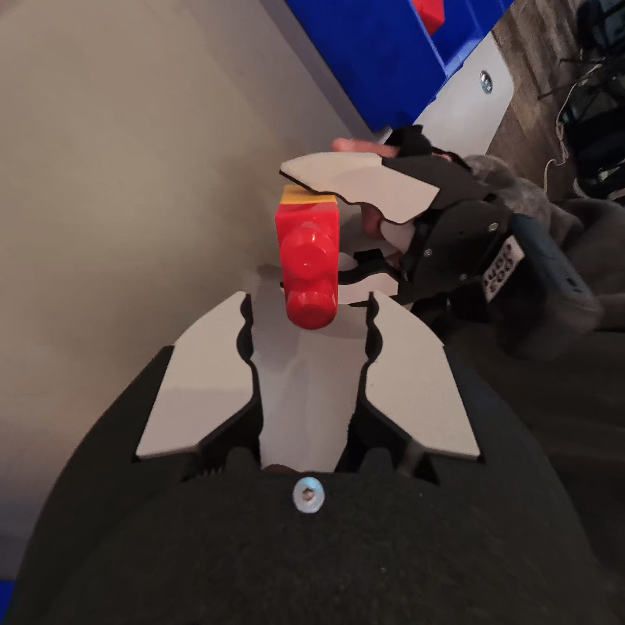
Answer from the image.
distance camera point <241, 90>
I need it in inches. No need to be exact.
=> The depth is 10 inches.
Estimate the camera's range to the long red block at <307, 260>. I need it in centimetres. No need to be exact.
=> Close to 12 centimetres.
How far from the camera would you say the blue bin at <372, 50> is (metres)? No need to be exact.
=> Looks like 0.24 metres.
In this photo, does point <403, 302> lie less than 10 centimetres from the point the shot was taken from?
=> nope
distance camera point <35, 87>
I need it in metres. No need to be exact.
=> Close to 0.18 metres.
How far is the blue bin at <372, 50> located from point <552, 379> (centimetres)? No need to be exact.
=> About 39 centimetres.
